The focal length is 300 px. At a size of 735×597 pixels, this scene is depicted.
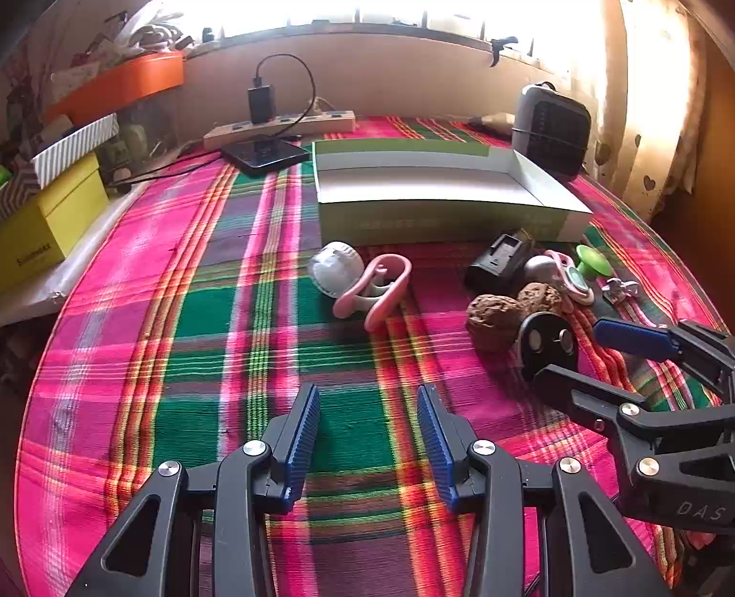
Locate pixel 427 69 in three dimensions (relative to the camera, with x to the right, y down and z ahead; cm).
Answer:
(12.7, -49.4, 48.5)

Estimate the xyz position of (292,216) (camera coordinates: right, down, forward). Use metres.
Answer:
(-0.060, -0.067, 0.229)

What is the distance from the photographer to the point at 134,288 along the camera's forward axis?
0.564 ft

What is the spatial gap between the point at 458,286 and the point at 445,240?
45 millimetres

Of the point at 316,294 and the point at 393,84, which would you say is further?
the point at 393,84

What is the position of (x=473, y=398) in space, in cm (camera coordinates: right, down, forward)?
(4.9, 4.6, 12.6)

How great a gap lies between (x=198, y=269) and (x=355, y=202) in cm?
11.9

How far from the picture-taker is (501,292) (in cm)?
16.2

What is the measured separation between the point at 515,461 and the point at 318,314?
12.2 centimetres

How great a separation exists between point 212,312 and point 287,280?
0.164 ft

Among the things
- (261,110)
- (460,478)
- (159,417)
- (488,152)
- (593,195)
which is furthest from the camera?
(261,110)

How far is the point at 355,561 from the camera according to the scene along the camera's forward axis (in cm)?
7.6

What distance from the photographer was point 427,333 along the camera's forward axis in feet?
0.500

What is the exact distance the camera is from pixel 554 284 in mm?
168

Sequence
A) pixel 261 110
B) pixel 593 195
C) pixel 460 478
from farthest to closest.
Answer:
1. pixel 261 110
2. pixel 593 195
3. pixel 460 478

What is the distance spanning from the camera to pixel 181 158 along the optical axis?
0.399 m

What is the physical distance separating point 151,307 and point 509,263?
0.759 feet

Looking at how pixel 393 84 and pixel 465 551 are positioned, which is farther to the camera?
pixel 393 84

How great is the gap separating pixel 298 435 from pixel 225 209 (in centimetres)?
23.0

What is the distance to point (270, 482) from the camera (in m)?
0.065

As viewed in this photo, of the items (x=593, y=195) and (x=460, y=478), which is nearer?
(x=460, y=478)

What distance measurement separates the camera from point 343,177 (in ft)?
0.919

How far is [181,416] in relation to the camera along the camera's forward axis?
4.44 inches
